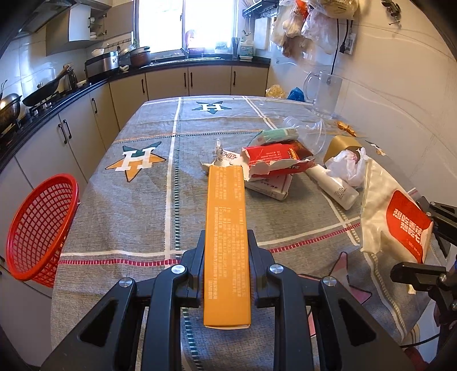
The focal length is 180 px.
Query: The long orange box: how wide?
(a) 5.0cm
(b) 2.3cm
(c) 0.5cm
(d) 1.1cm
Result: b
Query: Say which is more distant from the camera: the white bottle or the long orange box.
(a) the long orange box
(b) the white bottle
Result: b
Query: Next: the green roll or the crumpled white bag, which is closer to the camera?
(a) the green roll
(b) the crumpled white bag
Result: b
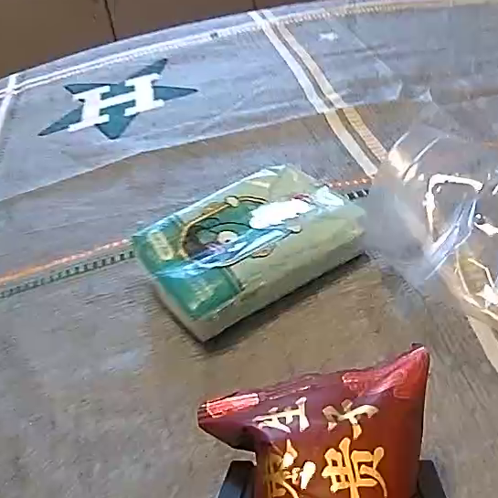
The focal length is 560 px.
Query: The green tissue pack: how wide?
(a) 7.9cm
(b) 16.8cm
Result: a
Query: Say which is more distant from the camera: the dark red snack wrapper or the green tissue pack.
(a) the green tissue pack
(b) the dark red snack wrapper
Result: a
